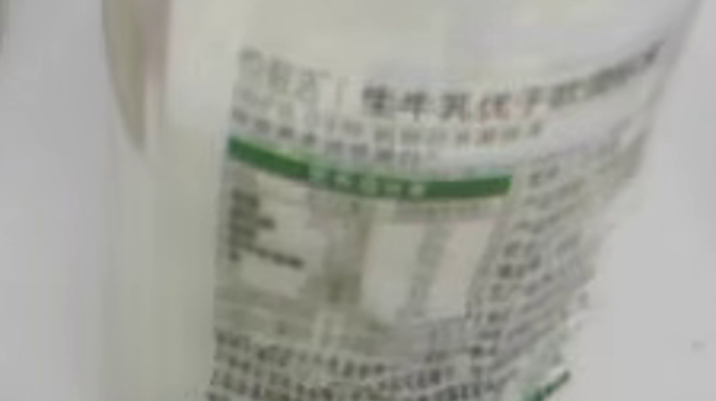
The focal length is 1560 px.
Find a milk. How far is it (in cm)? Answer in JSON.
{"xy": [405, 112], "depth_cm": 12.4}
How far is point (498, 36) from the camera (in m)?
0.120
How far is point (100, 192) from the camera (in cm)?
23.8
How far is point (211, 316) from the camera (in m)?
0.149
